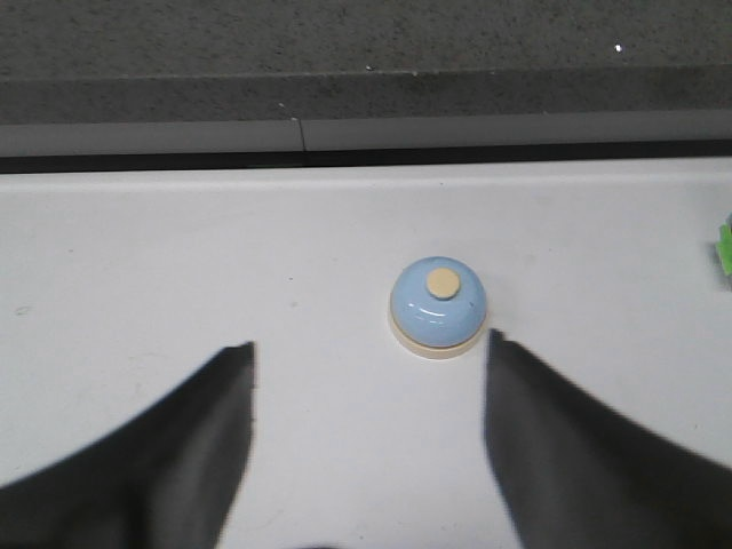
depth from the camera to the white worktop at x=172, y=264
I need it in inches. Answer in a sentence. The estimated depth of the white worktop at x=172, y=264 from the camera is 15.6 in.
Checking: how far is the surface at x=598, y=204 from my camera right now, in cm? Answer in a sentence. In camera coordinates, the surface at x=598, y=204 has a depth of 40.8 cm.
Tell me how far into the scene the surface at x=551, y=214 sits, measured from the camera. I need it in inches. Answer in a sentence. The depth of the surface at x=551, y=214 is 16.0 in.
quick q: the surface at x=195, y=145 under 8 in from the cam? no
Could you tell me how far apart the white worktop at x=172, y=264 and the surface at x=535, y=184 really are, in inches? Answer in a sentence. A straight line from the white worktop at x=172, y=264 to the surface at x=535, y=184 would be 10.7 in long.
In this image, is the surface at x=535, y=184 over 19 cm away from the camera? yes
